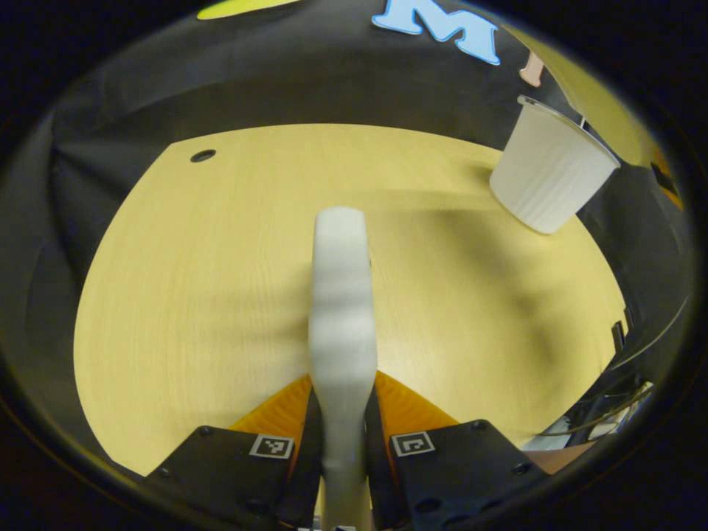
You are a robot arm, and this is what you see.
Q1. How far do you reckon the spot at pixel (467, 108) is from the spot at pixel (369, 149)? (in meters)
A1. 0.386

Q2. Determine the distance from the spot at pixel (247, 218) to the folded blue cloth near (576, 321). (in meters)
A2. not in the image

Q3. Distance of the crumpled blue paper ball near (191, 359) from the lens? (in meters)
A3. not in this picture

Q4. At which pixel can you see the table, and how far away, in meters?
A4. (200, 295), 0.217 meters

